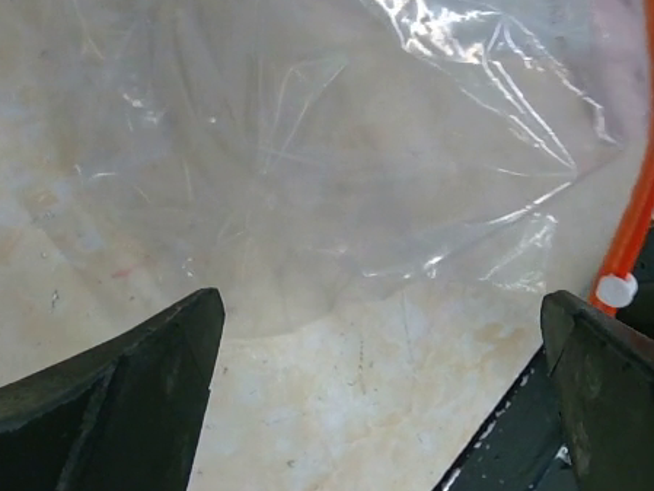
**Question:** Let me know the depth of the spot at (x=498, y=172). Reply in plain English.
**Answer:** Its depth is about 42.7 cm.

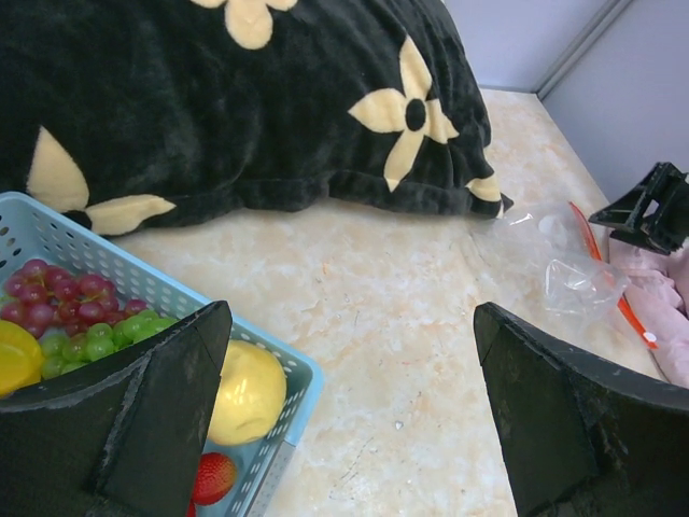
**Question:** Let me know the depth of the spot at (x=488, y=74). Reply in plain English.
**Answer:** Its depth is about 85.4 cm.

